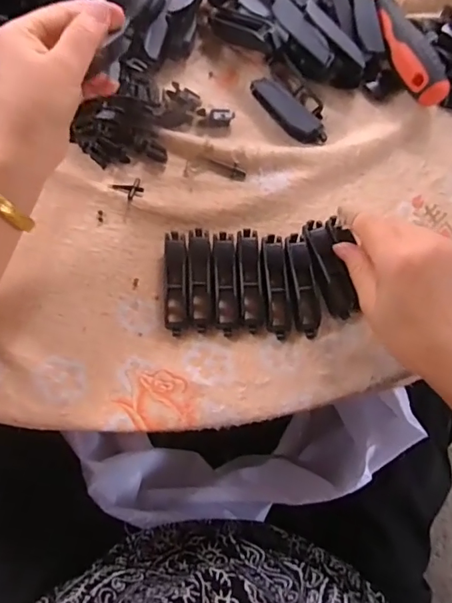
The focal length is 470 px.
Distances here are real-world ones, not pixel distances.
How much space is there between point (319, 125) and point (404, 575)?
482 mm

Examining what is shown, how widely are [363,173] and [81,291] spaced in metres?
0.241

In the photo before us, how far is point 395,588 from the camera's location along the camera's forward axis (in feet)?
1.701

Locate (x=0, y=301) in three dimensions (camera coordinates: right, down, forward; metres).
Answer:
(-0.165, 0.000, 0.347)

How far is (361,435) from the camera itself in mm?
527

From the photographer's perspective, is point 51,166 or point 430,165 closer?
point 51,166

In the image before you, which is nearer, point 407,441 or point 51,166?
point 51,166

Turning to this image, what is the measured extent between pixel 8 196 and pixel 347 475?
16.79 inches

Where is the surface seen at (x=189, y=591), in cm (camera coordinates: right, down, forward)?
(-2.4, 19.4, 31.8)

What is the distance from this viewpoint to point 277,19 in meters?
0.376

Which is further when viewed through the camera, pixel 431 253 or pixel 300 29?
pixel 300 29

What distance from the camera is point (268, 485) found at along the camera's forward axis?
1.744ft

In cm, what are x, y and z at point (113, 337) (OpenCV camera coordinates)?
(-8.3, 2.6, 34.8)

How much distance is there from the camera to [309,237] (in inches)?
14.03

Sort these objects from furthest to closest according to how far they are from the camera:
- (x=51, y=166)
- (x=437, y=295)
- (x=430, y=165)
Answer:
1. (x=430, y=165)
2. (x=51, y=166)
3. (x=437, y=295)

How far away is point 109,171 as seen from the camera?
37.7 centimetres

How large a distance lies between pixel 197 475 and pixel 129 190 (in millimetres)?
403

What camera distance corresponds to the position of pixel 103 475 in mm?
473

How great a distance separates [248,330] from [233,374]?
34 millimetres

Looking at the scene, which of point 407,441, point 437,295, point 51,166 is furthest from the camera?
point 407,441

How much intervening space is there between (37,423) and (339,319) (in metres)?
0.229

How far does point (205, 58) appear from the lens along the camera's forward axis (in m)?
0.403

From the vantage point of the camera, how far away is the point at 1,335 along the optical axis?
34.1 centimetres
